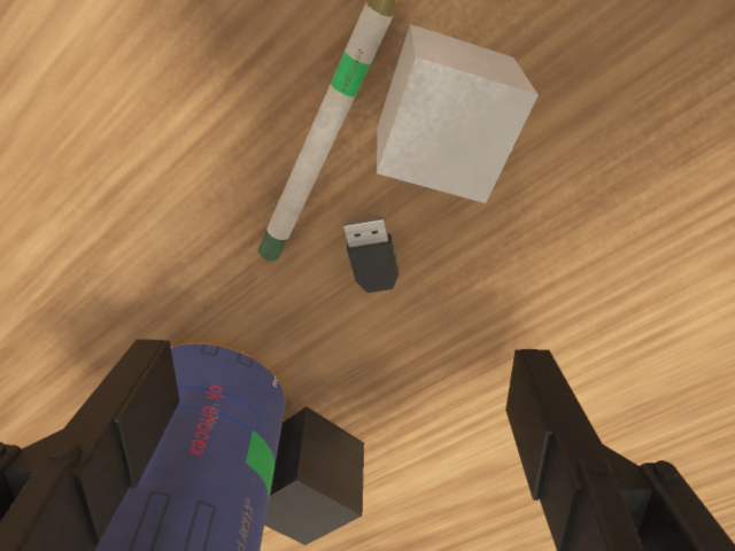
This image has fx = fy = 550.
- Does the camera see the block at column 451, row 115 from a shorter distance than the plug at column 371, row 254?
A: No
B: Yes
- B
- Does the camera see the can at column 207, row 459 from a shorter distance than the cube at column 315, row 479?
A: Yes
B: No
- A
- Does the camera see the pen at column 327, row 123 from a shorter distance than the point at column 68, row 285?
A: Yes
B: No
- A
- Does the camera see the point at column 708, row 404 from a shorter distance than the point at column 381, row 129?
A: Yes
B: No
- B
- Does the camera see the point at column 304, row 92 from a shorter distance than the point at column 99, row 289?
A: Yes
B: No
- A
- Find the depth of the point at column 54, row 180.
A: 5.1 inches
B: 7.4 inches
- B
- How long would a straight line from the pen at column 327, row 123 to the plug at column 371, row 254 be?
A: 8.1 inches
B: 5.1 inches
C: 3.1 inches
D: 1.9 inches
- D
